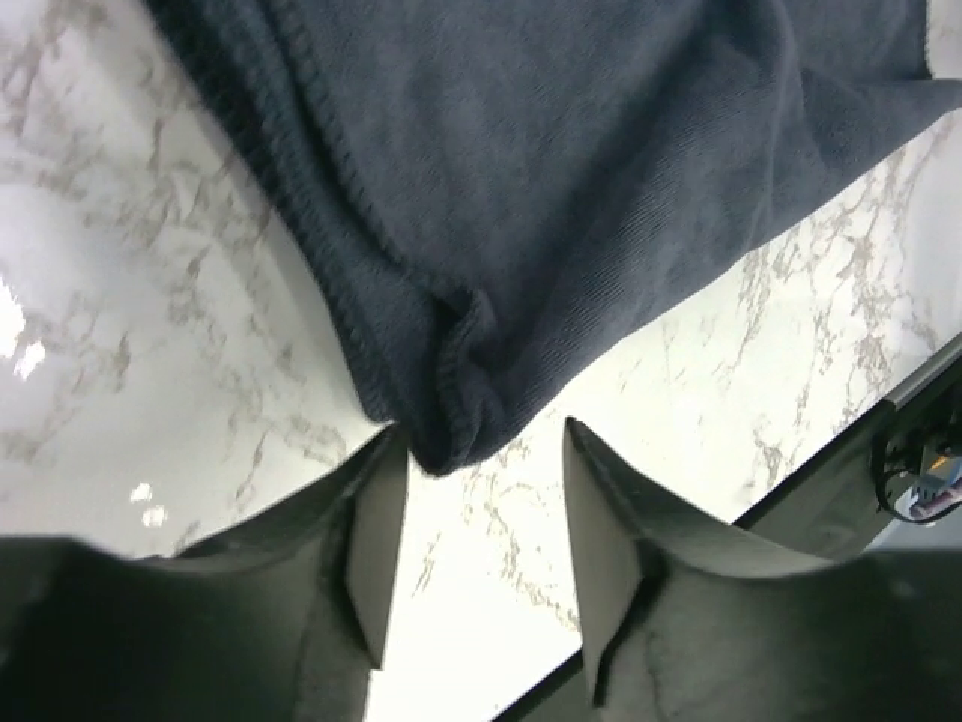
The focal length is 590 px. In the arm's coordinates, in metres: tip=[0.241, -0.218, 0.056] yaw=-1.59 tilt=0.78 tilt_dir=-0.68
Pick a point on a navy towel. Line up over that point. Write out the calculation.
Navy towel: at (571, 181)
Spot straight below the gripper: (452, 416)
Error right in the picture ≈ 0.056 m
Error up in the picture ≈ 0.062 m
Picture right, in the arm's axes = (cos(yaw), sin(yaw)) = (cos(-1.59), sin(-1.59)) = (-0.019, -1.000)
Picture up, in the arm's axes = (-sin(yaw), cos(yaw)) = (1.000, -0.019)
Move = error right × picture right + error up × picture up = 0.056 × (-0.019, -1.000) + 0.062 × (1.000, -0.019) = (0.061, -0.057) m
Target = tip + move = (0.241, -0.218) + (0.061, -0.057) = (0.302, -0.275) m
Length of the move = √(0.061² + (-0.057)²) = 0.083 m
Lined up before the move (within 0.02 m)? 0.083 ≥ 0.02, so no
